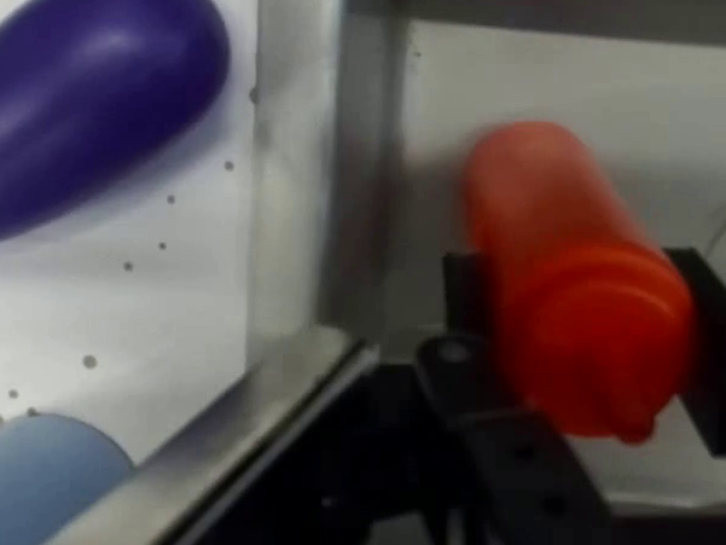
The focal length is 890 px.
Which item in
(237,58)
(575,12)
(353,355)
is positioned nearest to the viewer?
(353,355)

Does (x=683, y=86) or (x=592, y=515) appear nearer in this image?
(x=592, y=515)

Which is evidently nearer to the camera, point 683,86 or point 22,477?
point 22,477

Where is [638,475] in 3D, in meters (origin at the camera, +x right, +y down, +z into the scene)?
(0.075, 0.055, 0.239)

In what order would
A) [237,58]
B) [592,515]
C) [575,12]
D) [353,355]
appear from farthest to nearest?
[575,12], [237,58], [353,355], [592,515]

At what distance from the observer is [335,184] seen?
169 mm

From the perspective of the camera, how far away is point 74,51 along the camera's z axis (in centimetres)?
14.0

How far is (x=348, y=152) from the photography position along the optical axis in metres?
0.176

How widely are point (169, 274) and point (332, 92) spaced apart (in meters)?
0.048

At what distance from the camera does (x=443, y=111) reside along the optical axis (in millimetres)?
220

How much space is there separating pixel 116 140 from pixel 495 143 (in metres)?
0.095

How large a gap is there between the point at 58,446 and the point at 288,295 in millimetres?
52

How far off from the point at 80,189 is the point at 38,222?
0.041 feet

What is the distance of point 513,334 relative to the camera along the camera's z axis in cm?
14.2

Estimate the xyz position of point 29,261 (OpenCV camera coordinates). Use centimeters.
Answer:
(-6.4, -0.2, 17.7)

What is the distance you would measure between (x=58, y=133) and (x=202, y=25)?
0.094 ft

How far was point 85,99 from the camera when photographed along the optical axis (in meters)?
0.142

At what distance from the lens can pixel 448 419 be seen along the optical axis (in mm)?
108

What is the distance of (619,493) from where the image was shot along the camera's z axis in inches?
9.47

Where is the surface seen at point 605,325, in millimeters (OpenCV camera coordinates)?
(39, 8, 139)

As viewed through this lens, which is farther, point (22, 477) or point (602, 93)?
point (602, 93)

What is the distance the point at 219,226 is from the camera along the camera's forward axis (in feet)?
0.556
